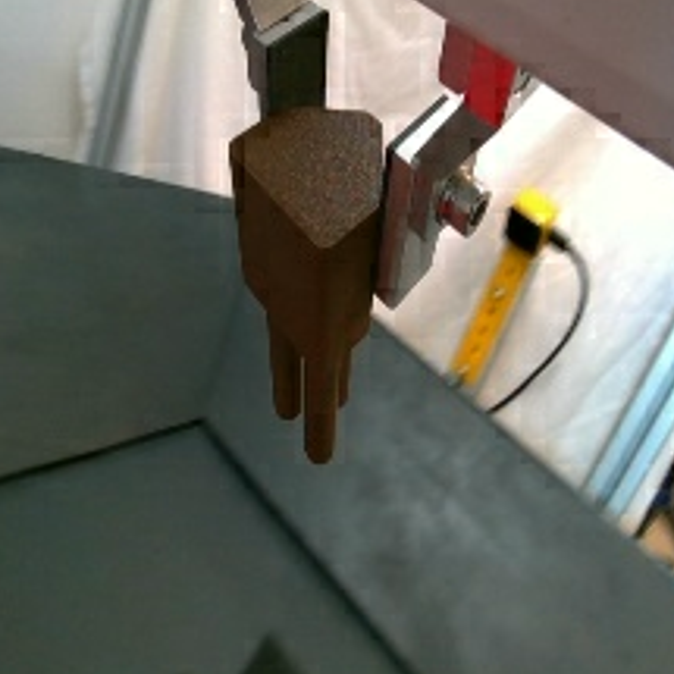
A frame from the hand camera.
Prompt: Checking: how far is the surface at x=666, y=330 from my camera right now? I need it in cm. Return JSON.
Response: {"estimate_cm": 52.9}

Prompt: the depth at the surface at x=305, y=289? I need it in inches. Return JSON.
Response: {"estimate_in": 4.8}

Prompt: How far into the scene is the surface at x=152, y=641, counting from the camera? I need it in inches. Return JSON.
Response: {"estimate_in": 13.6}

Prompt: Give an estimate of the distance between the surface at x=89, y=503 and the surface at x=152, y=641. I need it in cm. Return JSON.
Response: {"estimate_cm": 11.1}

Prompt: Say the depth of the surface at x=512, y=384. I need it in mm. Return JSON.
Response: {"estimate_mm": 618}

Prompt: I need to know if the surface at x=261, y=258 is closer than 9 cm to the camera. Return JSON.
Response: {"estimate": false}

